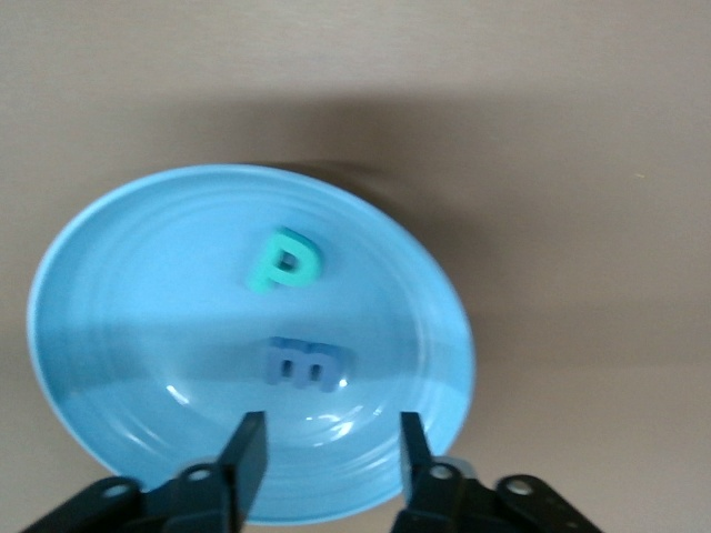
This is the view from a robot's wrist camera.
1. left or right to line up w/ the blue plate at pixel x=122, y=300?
left
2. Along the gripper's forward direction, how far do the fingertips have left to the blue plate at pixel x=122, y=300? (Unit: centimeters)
3.4
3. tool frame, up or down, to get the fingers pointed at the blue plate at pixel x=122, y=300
up
